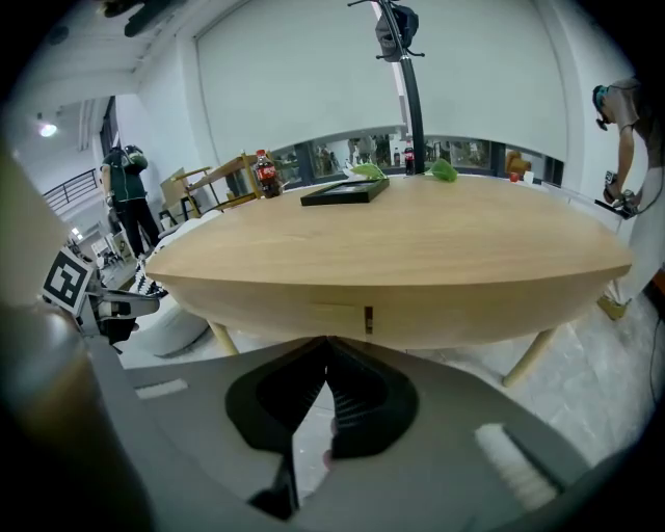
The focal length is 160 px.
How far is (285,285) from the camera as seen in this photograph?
0.260 ft

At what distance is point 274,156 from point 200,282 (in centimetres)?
147.1

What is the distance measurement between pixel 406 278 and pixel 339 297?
1.28 inches

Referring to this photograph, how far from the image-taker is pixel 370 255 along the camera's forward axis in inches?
3.41

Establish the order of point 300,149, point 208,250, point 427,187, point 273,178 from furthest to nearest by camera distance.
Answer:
1. point 300,149
2. point 273,178
3. point 427,187
4. point 208,250

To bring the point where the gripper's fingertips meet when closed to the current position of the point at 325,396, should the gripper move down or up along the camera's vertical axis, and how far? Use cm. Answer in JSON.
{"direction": "down", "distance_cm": 31.3}

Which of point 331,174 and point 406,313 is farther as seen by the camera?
point 331,174

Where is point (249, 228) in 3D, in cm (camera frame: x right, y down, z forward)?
(-10.3, -4.0, 19.2)

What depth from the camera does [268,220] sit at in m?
0.203

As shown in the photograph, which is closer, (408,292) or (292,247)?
(408,292)

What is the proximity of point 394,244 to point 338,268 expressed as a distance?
3.9cm

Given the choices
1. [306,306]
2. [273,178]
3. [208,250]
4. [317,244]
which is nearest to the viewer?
[306,306]

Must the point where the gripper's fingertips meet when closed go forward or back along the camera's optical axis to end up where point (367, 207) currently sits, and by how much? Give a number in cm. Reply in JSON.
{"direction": "forward", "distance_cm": 6.2}

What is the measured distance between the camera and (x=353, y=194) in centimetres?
19.1

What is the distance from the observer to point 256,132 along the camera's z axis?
40.04 inches

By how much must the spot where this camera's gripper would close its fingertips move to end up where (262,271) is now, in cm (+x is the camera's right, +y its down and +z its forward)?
(-3.4, -4.5, -1.4)

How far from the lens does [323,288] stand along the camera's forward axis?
74mm

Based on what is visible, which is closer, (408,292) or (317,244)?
(408,292)

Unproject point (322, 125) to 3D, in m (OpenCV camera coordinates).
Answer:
(-0.044, -0.950, 0.921)

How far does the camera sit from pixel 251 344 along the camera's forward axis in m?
0.515

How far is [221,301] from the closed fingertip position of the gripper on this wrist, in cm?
8.0

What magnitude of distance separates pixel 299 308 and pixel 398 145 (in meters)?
1.372

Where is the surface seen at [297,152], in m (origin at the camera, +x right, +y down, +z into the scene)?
(-0.247, -0.846, 1.100)

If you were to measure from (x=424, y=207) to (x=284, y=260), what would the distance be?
143mm

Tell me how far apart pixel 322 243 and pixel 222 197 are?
68.23 inches

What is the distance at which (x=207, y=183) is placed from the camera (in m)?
0.943

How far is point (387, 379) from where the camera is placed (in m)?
0.064
